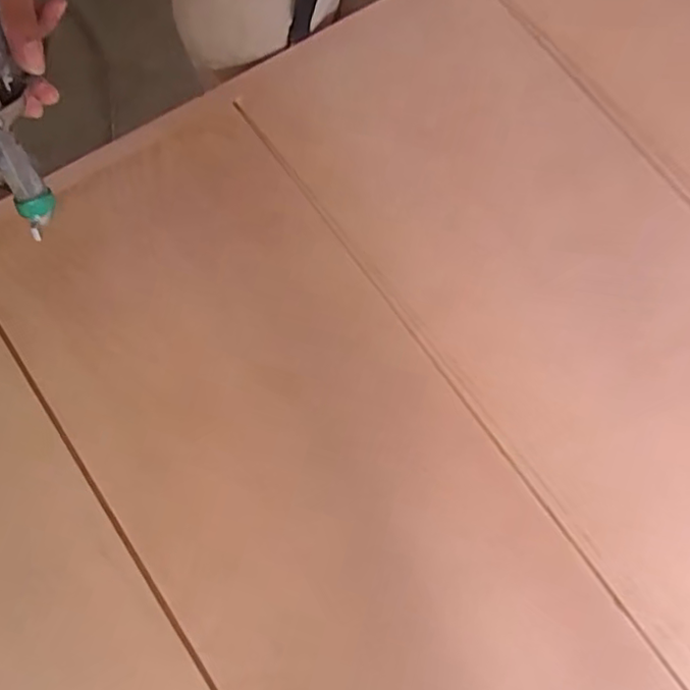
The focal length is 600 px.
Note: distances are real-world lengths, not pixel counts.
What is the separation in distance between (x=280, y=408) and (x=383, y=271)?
16.1cm

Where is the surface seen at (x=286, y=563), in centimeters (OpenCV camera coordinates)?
(-4.5, 16.8, 44.6)

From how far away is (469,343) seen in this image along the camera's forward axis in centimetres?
55.7

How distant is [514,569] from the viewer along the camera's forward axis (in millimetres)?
489

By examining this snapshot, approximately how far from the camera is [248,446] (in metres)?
0.467

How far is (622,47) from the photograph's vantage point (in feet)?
2.351

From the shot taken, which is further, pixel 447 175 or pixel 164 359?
pixel 447 175

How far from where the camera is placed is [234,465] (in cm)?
46.0

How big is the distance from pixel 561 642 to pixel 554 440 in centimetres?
16.0

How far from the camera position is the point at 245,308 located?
51.9 centimetres

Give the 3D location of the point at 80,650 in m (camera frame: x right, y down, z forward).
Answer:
(-0.198, 0.230, 0.401)

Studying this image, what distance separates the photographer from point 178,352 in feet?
1.649

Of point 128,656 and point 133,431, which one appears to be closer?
point 128,656

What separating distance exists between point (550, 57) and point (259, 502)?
1.737ft

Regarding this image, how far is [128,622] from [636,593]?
0.391 metres

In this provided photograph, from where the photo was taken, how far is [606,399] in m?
0.570

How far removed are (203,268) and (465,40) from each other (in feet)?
1.177

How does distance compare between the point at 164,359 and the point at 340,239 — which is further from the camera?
the point at 340,239

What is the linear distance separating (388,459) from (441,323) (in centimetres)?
13.4

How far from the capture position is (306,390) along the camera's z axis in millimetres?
499

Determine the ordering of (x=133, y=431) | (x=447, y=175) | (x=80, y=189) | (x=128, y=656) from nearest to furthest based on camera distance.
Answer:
(x=128, y=656) → (x=133, y=431) → (x=80, y=189) → (x=447, y=175)

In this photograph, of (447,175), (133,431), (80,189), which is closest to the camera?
(133,431)

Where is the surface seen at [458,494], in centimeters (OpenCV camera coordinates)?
(8.7, 12.2, 49.8)
